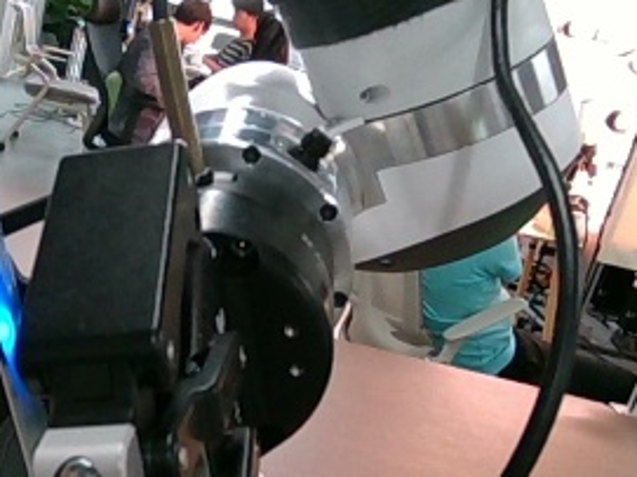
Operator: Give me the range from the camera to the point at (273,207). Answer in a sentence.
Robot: From the viewpoint of this photo, the point at (273,207) is 28.5 centimeters away.
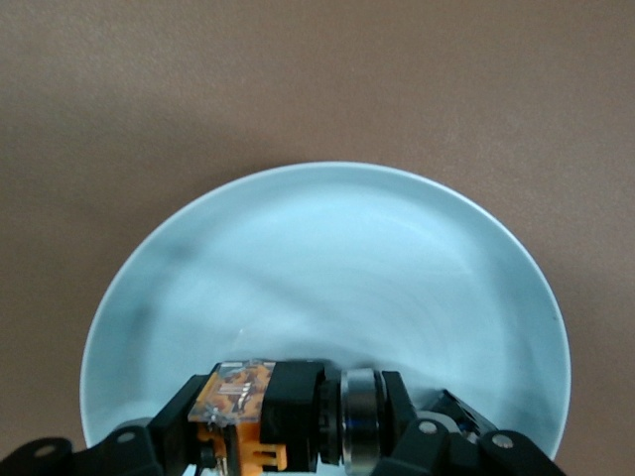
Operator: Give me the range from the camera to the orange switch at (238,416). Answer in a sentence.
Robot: From the viewpoint of this photo, the orange switch at (238,416) is 12.2 centimeters away.
